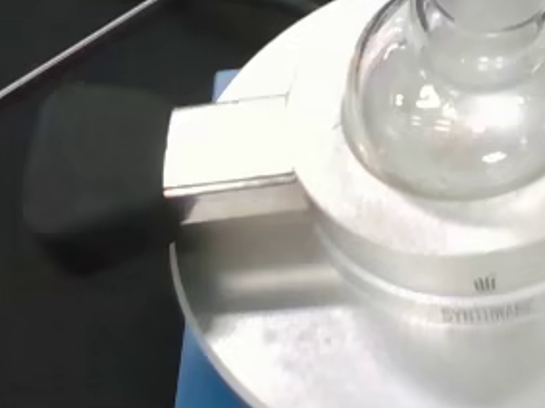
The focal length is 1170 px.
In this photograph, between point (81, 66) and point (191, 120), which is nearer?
point (191, 120)

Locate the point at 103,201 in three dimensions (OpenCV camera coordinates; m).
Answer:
(-0.037, -0.001, 0.267)

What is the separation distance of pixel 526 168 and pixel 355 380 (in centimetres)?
6.3

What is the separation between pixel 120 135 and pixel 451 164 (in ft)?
0.272

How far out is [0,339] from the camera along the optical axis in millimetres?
374

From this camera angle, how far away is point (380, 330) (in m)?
0.263

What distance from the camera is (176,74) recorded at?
16.64 inches

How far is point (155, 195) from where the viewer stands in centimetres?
26.5

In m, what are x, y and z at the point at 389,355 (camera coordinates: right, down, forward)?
(0.026, 0.034, 0.260)

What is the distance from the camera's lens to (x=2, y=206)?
15.89 inches

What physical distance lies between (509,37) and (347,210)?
5.0 cm

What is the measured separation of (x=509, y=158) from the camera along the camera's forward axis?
231 millimetres

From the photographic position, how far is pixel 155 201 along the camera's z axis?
26.5cm

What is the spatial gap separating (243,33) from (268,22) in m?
0.010

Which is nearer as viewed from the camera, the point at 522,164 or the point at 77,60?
the point at 522,164

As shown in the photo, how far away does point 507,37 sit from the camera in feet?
0.715

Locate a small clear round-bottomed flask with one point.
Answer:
[474,47]

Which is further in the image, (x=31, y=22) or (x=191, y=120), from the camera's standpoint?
(x=31, y=22)
